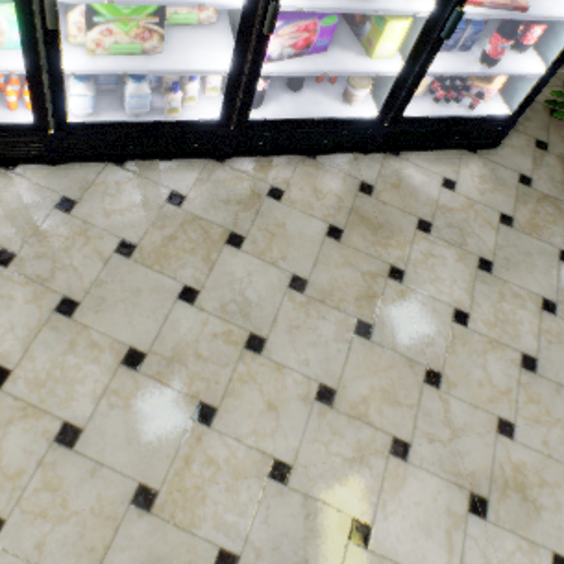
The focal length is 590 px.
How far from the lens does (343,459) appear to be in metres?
3.08

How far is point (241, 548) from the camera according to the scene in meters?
2.81

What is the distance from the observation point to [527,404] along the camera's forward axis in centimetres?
344

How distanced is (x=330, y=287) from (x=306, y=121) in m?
1.02

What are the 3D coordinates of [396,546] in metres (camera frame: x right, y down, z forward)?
(0.52, 1.16, 2.97)

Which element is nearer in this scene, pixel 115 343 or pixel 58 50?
pixel 58 50

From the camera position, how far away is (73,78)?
302cm

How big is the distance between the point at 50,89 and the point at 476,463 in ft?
9.43

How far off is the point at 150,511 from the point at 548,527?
1.91 m

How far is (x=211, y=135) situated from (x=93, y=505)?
2.04 m

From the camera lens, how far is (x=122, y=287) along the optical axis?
126 inches

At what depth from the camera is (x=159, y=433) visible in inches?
115

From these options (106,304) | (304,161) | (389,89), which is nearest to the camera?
(106,304)

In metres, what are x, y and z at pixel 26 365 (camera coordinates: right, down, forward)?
(-1.22, 0.37, 2.92)

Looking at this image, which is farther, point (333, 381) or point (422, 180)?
point (422, 180)

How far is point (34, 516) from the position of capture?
267cm

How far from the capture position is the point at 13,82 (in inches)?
121

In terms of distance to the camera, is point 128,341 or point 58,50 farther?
point 128,341

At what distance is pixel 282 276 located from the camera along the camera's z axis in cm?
344

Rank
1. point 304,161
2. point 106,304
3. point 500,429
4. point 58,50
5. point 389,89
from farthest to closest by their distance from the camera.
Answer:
1. point 304,161
2. point 389,89
3. point 500,429
4. point 106,304
5. point 58,50

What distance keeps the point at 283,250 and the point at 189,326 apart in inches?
28.7

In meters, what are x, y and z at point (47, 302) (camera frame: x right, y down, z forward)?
(-1.20, 0.08, 3.07)

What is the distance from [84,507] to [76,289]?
102 cm
